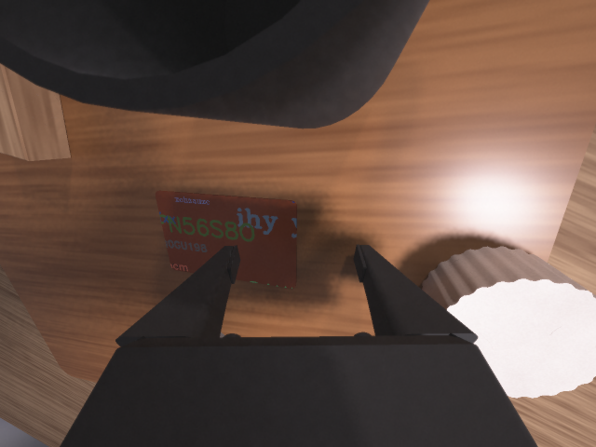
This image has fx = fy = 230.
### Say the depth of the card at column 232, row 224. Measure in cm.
I'd estimate 13.1 centimetres.

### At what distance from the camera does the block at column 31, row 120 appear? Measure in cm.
About 12.0 centimetres.

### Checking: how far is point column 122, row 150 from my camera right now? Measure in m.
It's 0.132 metres away.

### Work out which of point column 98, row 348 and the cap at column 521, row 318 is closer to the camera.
The cap at column 521, row 318 is nearer.

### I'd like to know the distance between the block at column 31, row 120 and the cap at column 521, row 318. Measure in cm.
They're about 24.1 centimetres apart.

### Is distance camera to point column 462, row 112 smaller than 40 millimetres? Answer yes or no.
no

